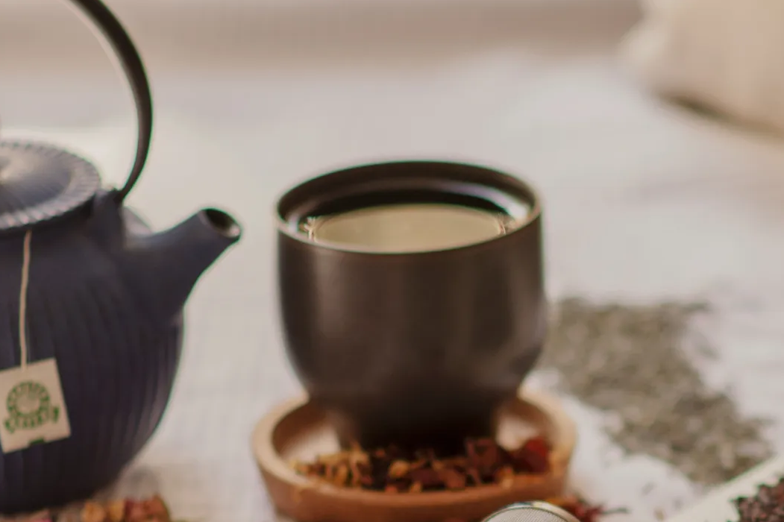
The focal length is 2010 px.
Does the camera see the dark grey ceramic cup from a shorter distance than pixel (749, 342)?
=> Yes.
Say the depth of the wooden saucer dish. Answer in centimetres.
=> 59.2 cm.
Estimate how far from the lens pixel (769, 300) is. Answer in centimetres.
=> 78.4 cm.
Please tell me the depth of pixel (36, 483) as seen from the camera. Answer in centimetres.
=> 60.1 cm.
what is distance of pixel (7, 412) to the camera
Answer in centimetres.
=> 58.3 cm.
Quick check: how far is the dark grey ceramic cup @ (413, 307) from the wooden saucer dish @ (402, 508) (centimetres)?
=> 6.0 cm.
